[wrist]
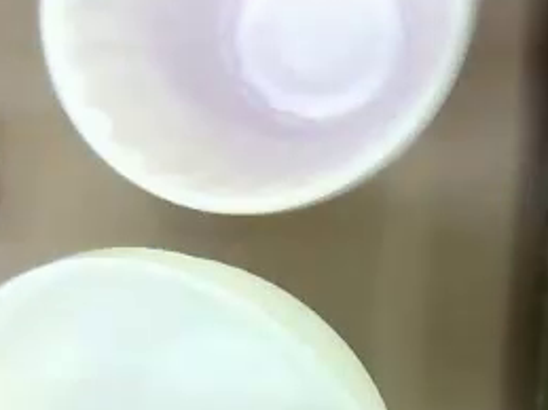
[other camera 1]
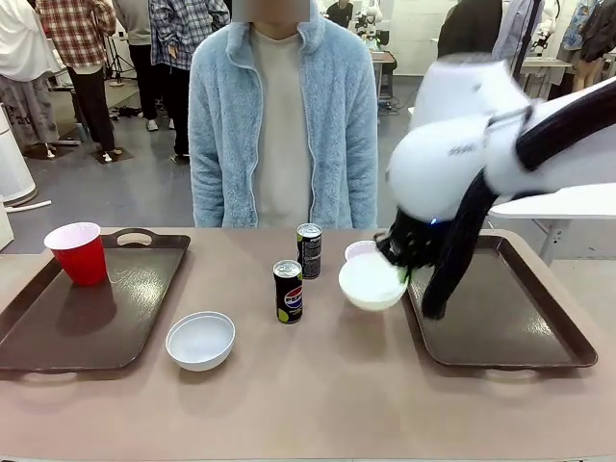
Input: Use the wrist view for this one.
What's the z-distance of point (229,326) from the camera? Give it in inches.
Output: 6.1 inches
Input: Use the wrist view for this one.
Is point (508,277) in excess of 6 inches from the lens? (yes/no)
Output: yes
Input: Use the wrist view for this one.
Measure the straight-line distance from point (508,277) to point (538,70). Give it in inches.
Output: 3.0 inches
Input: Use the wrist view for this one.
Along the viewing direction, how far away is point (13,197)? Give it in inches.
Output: 12.0 inches
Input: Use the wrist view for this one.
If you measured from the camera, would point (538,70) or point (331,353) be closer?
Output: point (331,353)
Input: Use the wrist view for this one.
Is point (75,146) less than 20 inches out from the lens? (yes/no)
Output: yes
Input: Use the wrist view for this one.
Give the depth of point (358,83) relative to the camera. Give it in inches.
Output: 10.5 inches
